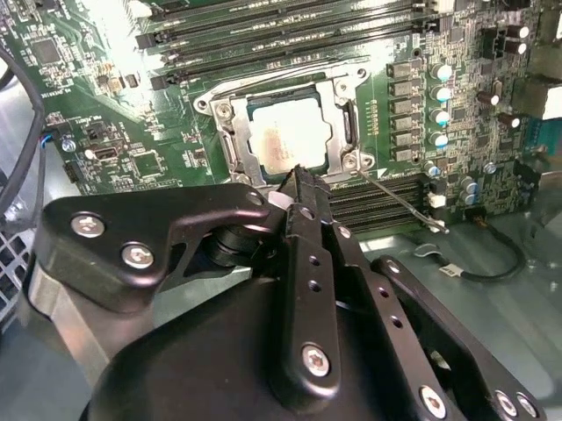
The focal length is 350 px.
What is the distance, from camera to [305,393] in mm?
57

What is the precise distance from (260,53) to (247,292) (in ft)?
0.495

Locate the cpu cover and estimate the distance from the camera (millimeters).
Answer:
(342,123), 206 millimeters

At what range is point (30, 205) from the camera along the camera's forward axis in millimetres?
249

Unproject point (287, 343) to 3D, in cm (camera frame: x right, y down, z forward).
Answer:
(0.1, 2.4, 6.3)

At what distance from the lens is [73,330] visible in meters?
0.066

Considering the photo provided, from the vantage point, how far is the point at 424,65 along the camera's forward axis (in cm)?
19.8

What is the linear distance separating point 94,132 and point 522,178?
0.897 feet

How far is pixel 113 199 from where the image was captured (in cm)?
8.0

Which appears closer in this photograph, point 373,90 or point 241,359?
point 241,359

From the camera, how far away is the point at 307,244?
9.9cm

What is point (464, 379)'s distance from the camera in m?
0.085

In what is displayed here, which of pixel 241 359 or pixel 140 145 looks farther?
pixel 140 145

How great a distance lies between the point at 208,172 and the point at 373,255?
130mm

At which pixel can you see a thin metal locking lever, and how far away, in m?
(404, 203), 0.237 m

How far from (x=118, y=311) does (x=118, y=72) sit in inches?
6.68

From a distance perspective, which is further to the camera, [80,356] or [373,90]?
[373,90]

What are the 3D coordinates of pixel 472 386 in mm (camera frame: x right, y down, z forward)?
(46, 42, 82)

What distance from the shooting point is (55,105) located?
0.202 metres
